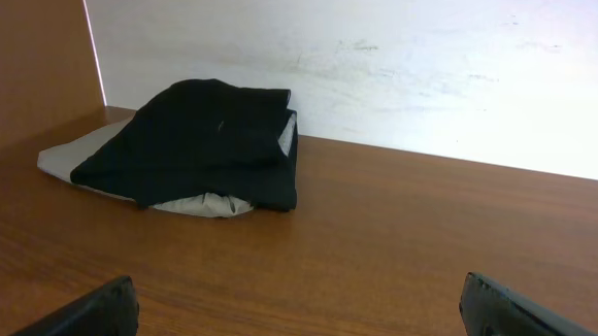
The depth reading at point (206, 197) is 39.4 cm.
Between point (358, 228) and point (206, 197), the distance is 18.5 cm.
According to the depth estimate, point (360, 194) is 47.6 cm from the camera.
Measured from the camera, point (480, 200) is 48.4 cm away.
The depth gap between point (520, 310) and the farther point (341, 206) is 37.6 cm.
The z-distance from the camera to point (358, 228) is 40.7 cm.
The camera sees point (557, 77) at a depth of 51.0 cm.
